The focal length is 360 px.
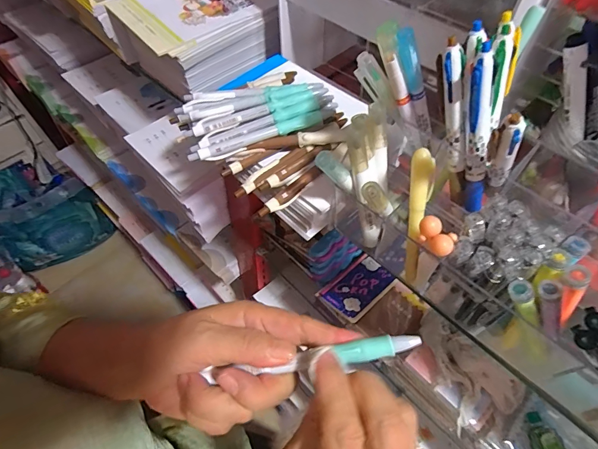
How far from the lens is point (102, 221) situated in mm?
1524

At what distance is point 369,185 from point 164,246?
0.94 meters

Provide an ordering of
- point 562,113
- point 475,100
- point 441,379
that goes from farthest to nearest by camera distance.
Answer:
point 441,379, point 562,113, point 475,100

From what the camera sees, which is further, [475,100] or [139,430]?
[139,430]

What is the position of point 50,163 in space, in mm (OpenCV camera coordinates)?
(-1143, -278, 1673)

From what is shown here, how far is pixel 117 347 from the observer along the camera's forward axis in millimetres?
243

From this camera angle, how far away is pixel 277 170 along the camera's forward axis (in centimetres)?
33.5

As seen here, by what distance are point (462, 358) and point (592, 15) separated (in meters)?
0.32

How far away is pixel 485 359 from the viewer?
35.1 cm

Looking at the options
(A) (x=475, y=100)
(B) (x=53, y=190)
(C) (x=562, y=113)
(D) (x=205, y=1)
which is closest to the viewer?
(A) (x=475, y=100)

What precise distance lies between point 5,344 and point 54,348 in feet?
0.15

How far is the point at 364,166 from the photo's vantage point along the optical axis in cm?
27.5

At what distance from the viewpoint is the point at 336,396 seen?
178 millimetres

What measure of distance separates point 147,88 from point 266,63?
0.31 m

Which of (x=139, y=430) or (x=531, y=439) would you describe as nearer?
(x=139, y=430)

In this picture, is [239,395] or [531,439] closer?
[239,395]

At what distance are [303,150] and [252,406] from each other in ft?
0.76

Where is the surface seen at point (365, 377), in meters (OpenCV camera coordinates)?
(0.035, 0.081, 0.186)

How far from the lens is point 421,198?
0.28m

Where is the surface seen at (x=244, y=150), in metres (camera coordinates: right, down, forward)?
(-0.052, -0.070, 0.341)

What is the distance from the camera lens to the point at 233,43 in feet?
1.45

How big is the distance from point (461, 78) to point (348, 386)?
199 millimetres

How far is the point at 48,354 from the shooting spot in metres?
0.27
